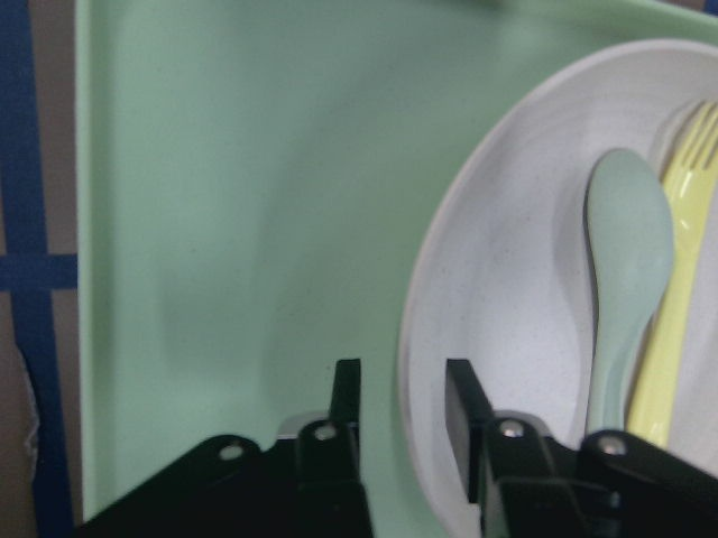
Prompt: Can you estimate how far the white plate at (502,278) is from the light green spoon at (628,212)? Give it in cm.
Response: 5.0 cm

